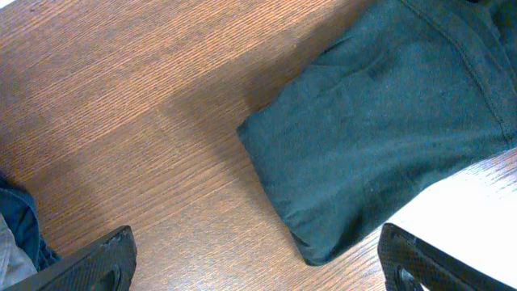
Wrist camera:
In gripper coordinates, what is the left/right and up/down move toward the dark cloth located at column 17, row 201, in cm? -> left 22.4 centimeters, then down 8.0 centimeters
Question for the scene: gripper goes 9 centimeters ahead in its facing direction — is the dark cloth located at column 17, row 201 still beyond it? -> yep
